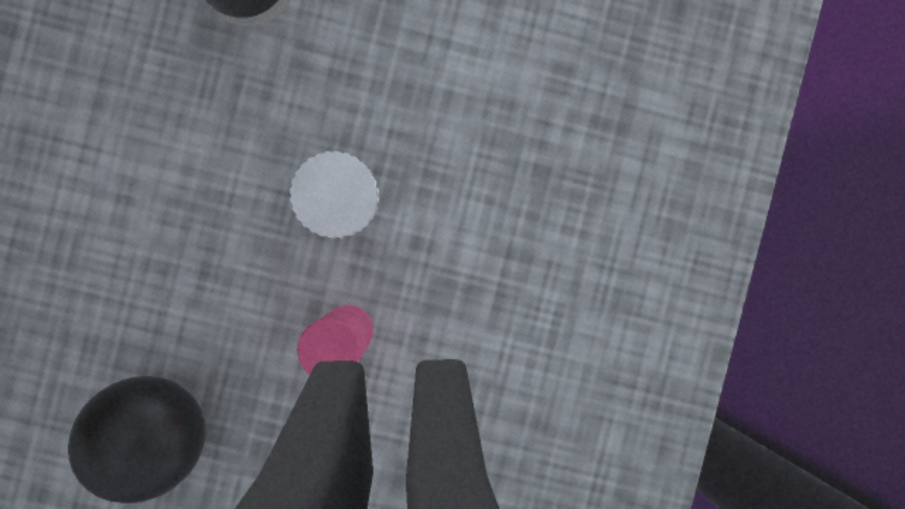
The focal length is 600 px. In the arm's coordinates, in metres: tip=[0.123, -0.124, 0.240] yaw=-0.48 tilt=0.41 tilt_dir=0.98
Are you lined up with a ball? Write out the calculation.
Ball: pixel (136, 440)
Spot straight below the gripper: (419, 291)
Error right in the image: about -0.141 m
Error up in the image: about -0.067 m
Image right, in the arm's axes = (cos(yaw), sin(yaw)) = (cos(-0.48), sin(-0.48)) = (0.887, -0.462)
Image up, in the arm's axes = (-sin(yaw), cos(yaw)) = (0.462, 0.887)
Move = error right * image right + error up * image up = -0.141 * (0.887, -0.462) + (-0.067) * (0.462, 0.887) = (-0.156, 0.006) m
New position = tip + move = (0.123, -0.124) + (-0.156, 0.006) = (-0.033, -0.118) m
Distance to move = sqrt((-0.156)^2 + 0.006^2) = 0.156 m
Lined up (within 0.02 m)? 0.156 >= 0.02, so no
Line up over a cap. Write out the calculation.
Cap: pixel (334, 194)
Spot straight below the gripper: (419, 291)
Error right in the image: about -0.049 m
Error up in the image: about 0.059 m
Image right, in the arm's axes = (cos(yaw), sin(yaw)) = (cos(-0.48), sin(-0.48)) = (0.887, -0.462)
Image up, in the arm's axes = (-sin(yaw), cos(yaw)) = (0.462, 0.887)
Move = error right * image right + error up * image up = -0.049 * (0.887, -0.462) + 0.059 * (0.462, 0.887) = (-0.016, 0.075) m
New position = tip + move = (0.123, -0.124) + (-0.016, 0.075) = (0.107, -0.049) m
Distance to move = sqrt((-0.016)^2 + 0.075^2) = 0.077 m
Already lined up (within 0.02 m)? 0.077 >= 0.02, so no
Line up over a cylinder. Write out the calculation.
Cylinder: pixel (335, 337)
Spot straight below the gripper: (419, 291)
Error right in the image: about -0.040 m
Error up in the image: about -0.016 m
Image right, in the arm's axes = (cos(yaw), sin(yaw)) = (cos(-0.48), sin(-0.48)) = (0.887, -0.462)
Image up, in the arm's axes = (-sin(yaw), cos(yaw)) = (0.462, 0.887)
Move = error right * image right + error up * image up = -0.040 * (0.887, -0.462) + (-0.016) * (0.462, 0.887) = (-0.043, 0.004) m
New position = tip + move = (0.123, -0.124) + (-0.043, 0.004) = (0.080, -0.120) m
Distance to move = sqrt((-0.043)^2 + 0.004^2) = 0.043 m
Already lined up (within 0.02 m)? 0.043 >= 0.02, so no
